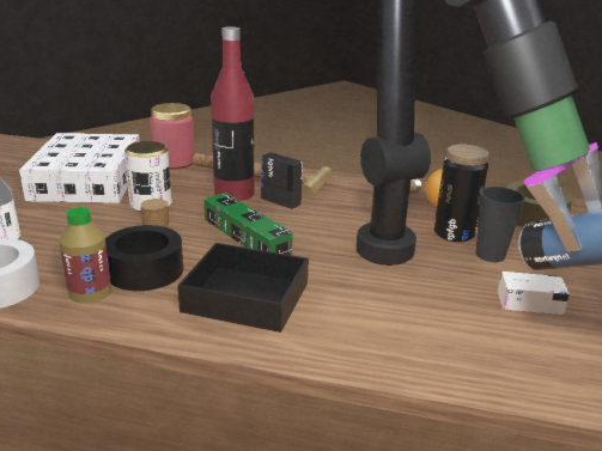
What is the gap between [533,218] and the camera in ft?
3.55

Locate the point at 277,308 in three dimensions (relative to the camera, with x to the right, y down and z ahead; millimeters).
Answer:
(-30, 104, 780)

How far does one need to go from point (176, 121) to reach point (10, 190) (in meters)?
0.39

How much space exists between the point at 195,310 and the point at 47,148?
22.76 inches

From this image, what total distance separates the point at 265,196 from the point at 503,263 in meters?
0.44

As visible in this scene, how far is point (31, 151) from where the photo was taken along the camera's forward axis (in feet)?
4.47

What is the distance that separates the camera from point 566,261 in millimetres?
633

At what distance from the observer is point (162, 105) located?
1286mm

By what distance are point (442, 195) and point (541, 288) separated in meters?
0.24

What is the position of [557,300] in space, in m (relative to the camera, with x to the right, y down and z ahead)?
(0.346, 0.102, 0.843)

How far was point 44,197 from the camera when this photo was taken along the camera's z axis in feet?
3.69

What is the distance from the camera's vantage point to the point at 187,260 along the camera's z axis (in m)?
0.95

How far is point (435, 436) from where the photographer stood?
1.55 meters

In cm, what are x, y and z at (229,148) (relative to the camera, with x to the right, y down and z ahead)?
(-12.8, -13.6, 111.2)

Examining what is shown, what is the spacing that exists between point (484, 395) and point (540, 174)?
0.860 ft

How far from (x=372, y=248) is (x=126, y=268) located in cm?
36.4

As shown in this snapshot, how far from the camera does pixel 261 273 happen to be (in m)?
0.92

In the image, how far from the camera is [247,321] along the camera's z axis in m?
0.80
